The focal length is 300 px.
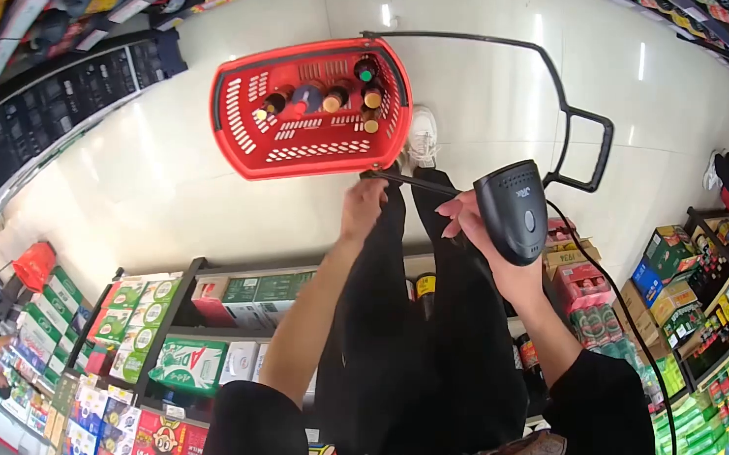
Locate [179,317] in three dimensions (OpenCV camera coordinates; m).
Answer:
(-0.817, 0.381, 1.106)

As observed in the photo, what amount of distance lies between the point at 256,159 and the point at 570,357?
0.786 metres

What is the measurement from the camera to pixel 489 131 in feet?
3.045

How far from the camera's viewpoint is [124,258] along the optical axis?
4.546ft

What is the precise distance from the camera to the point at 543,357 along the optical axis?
0.963ft

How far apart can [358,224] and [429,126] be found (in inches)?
22.36

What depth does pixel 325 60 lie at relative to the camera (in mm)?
832

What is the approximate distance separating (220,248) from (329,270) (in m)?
1.097

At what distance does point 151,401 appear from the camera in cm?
130.8

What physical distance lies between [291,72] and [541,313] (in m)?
0.911

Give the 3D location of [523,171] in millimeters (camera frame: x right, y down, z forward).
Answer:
(131, -48, 224)

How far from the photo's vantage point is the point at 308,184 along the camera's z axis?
128.0 centimetres

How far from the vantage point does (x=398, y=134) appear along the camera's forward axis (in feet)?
2.211

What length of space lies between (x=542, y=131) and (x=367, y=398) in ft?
3.242

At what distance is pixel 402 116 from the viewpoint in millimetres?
645

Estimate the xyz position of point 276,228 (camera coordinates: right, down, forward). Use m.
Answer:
(-0.397, 0.000, 1.333)

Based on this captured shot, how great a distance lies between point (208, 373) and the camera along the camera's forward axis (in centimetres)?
83.7
